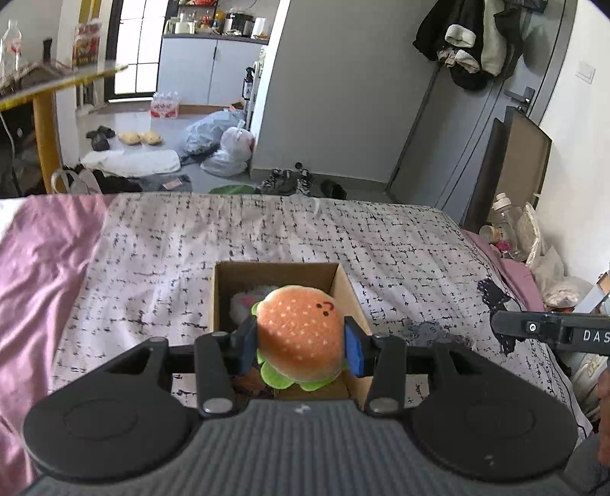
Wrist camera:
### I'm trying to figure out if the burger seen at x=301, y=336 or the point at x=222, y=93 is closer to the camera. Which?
The burger seen at x=301, y=336.

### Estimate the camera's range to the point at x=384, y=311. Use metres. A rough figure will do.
Approximately 0.45 metres.

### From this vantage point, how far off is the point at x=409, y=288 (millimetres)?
Approximately 509 millimetres.

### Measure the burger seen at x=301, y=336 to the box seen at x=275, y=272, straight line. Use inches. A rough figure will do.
Approximately 8 inches.

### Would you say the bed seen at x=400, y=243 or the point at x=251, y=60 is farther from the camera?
The point at x=251, y=60.

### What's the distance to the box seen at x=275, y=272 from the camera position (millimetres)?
Approximately 341 millimetres.

